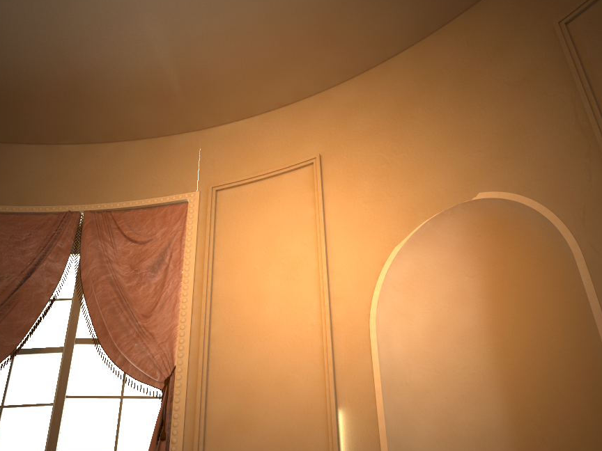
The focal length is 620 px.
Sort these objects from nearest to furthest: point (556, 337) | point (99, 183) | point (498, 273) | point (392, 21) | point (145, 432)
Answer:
point (556, 337), point (498, 273), point (145, 432), point (392, 21), point (99, 183)

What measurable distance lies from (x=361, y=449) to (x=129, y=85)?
2.42 meters

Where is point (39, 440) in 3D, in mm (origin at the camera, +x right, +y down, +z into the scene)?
(-1352, 1111, 3163)

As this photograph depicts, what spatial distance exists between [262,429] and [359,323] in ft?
2.12

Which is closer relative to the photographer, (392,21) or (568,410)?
(568,410)

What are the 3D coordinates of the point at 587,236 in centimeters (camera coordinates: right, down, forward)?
(107, 4, 229)

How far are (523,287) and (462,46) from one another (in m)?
1.27

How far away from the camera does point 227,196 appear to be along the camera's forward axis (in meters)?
3.59

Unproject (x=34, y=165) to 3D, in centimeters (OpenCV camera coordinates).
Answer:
(-167, -37, 392)

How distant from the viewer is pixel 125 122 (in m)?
3.89

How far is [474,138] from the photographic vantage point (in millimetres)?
2891

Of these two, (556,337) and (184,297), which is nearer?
(556,337)

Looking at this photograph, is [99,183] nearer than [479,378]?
No

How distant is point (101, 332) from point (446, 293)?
1814 mm

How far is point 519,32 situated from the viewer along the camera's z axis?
294 cm

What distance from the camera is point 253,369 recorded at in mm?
2936

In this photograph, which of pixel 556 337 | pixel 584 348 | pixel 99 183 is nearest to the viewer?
pixel 584 348

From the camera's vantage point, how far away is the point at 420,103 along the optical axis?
10.6ft

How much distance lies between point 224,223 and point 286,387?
1.08m

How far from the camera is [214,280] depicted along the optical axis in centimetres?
330

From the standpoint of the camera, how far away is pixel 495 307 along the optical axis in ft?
9.57

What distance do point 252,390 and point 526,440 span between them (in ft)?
4.04

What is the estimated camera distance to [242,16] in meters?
3.27
